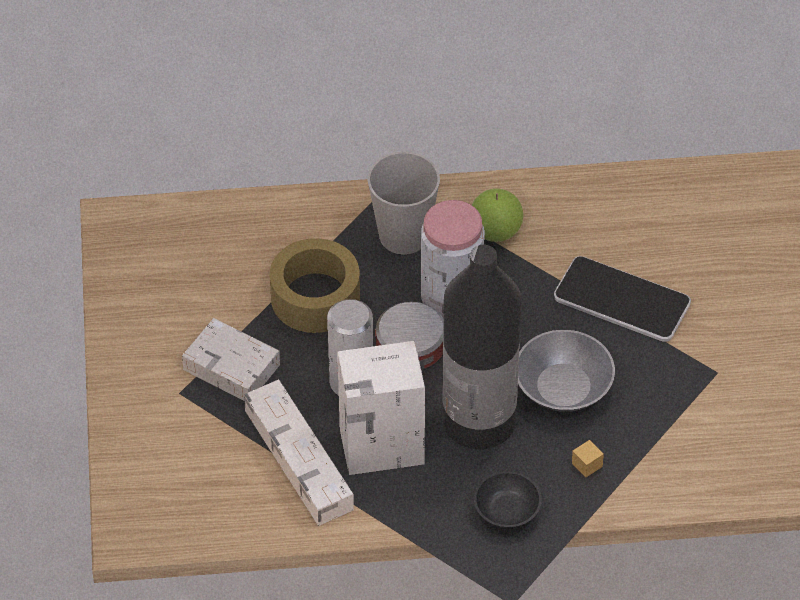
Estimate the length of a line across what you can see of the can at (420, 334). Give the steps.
True span: about 8.6 cm
Endpoints: (381, 314), (442, 346)
Span in pixels = sqrt((442 - 381)^2 + (346 - 314)^2) = 69 px
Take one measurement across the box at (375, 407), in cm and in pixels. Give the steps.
True span: about 10.2 cm
Endpoints: (339, 413), (424, 401)
Span in pixels = sqrt((424 - 339)^2 + (413 - 401)^2) = 86 px
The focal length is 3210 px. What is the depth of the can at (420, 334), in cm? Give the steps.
Distance from the camera = focal length * true span / span in pixels = 3210 * 8.6 / 69 = 400.1 cm
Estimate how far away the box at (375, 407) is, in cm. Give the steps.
Distance from the camera = focal length * true span / span in pixels = 3210 * 10.2 / 86 = 380.7 cm
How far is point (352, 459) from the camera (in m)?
3.756
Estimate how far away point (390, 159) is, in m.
3.949
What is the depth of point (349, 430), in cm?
371.0
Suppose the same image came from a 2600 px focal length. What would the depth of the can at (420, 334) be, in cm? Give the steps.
Distance from the camera = focal length * true span / span in pixels = 2600 * 8.6 / 69 = 324.1 cm
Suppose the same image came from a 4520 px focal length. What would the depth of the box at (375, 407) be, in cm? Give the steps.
Distance from the camera = focal length * true span / span in pixels = 4520 * 10.2 / 86 = 536.1 cm
